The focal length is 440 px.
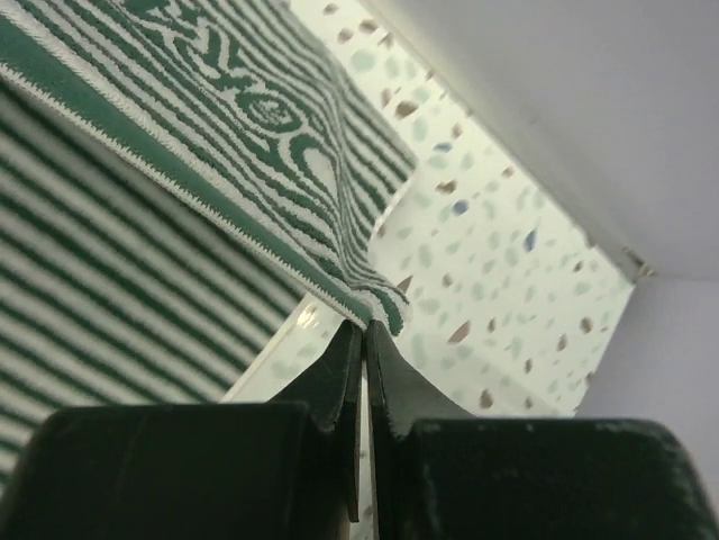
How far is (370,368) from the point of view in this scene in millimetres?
102

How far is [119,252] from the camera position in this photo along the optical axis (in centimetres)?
27.7

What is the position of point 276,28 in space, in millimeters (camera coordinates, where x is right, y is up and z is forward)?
(-64, 172, 304)

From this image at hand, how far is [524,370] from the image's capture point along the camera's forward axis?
438 mm

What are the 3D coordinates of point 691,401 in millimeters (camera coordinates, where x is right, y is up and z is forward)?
(324, -124, 438)

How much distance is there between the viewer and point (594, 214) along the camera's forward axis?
0.470 m

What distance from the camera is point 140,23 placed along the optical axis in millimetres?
244

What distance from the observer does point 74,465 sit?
3.1 cm

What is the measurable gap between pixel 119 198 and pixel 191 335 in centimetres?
9.9

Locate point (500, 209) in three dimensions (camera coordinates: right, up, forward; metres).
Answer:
(0.123, 0.062, 0.411)

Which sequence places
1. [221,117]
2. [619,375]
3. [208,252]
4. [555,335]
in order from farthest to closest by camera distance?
[619,375] > [555,335] > [208,252] > [221,117]

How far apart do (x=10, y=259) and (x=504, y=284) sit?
37.6 centimetres

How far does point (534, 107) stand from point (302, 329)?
283mm

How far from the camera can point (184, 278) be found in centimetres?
29.5

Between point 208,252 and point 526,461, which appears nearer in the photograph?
point 526,461

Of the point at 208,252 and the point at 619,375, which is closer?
the point at 208,252

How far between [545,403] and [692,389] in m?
0.147

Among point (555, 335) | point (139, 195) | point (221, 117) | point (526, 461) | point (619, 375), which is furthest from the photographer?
point (619, 375)

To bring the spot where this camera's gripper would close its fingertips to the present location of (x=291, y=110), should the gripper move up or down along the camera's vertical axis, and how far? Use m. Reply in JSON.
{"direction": "up", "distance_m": 0.127}

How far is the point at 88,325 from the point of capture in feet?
0.894

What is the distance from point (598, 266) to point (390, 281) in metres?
0.257

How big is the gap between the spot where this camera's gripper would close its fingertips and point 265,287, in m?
0.185

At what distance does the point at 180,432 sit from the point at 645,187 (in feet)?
1.569

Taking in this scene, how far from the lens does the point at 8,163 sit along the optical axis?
24.9cm

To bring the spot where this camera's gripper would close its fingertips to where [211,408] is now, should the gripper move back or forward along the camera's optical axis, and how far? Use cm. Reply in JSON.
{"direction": "back", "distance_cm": 11.6}

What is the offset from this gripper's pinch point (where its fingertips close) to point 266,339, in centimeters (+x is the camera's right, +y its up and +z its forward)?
(-7.3, -2.7, 17.3)

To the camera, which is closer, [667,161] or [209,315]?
[209,315]
